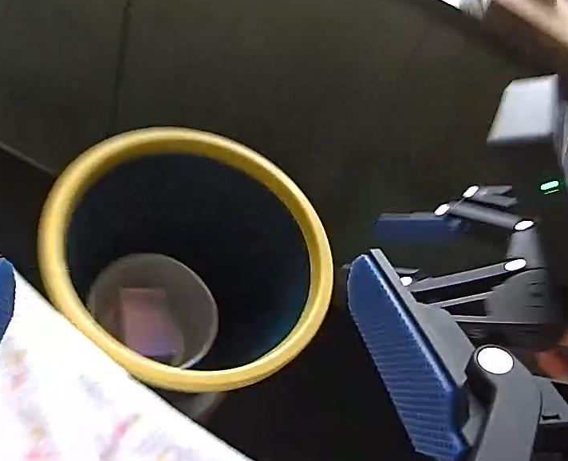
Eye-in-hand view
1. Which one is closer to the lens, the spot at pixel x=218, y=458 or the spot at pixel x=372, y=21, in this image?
The closer one is the spot at pixel x=218, y=458.
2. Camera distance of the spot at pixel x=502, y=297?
It's 221 millimeters away.
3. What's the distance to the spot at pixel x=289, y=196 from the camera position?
The spot at pixel x=289, y=196 sits about 438 millimeters away.
